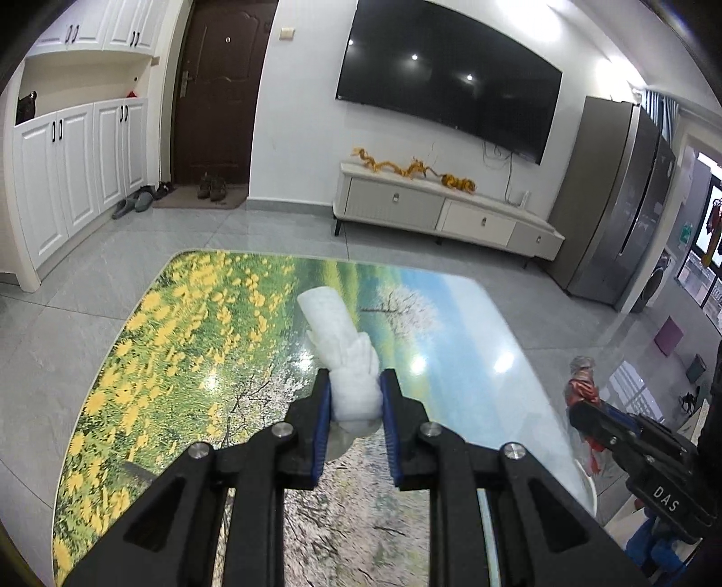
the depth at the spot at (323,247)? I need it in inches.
Around 59.8 inches
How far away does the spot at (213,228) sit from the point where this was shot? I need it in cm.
Around 150.3 centimeters
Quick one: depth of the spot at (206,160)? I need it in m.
Around 1.987 meters
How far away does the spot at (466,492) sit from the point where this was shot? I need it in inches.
Around 2.1 inches
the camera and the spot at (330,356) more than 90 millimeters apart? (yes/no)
Yes
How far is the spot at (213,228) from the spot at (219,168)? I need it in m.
Around 0.996 meters
